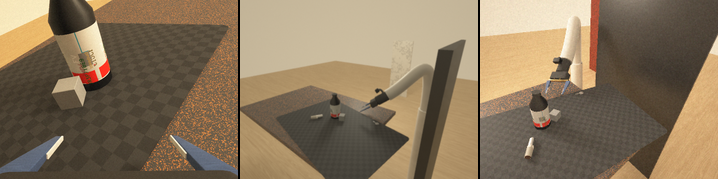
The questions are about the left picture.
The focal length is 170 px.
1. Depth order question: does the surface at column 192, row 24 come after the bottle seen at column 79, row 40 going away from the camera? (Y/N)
Y
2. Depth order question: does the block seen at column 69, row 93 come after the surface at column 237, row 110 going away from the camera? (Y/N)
Y
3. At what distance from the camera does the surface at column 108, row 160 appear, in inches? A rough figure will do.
7 inches
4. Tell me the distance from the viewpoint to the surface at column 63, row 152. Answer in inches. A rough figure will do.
8 inches
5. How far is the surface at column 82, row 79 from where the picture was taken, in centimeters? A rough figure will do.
26 centimeters
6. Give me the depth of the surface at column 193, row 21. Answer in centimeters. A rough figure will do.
41 centimeters
